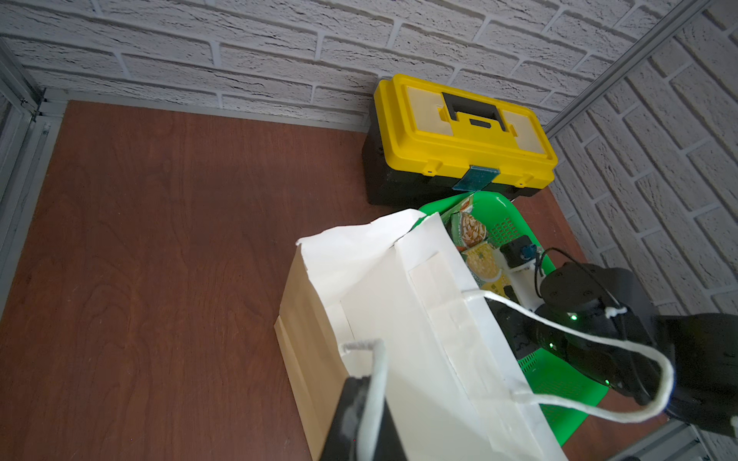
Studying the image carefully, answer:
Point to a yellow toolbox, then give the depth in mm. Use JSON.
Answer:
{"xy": [462, 132], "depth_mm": 437}

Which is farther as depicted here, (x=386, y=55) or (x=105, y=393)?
(x=386, y=55)

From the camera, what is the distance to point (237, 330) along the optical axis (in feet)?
1.227

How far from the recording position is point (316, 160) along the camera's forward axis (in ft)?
1.792

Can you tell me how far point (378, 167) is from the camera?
49.3 centimetres

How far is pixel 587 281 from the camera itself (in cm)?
27.7

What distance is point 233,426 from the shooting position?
32.9 centimetres

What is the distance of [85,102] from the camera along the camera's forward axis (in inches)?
17.53

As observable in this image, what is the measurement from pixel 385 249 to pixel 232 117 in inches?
17.95

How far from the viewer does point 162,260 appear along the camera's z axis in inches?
14.98

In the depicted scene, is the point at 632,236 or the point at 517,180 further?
the point at 632,236

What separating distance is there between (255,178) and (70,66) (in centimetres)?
33.7

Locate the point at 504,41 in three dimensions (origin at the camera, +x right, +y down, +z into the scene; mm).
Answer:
(290, -376, 534)

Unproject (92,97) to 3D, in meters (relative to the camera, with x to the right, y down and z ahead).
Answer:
(-0.489, -0.231, 0.463)

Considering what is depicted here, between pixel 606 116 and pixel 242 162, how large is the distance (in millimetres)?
888

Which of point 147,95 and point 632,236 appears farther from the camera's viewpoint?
point 632,236

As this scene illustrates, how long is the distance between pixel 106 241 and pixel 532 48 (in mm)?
855

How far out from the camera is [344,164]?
0.565 metres
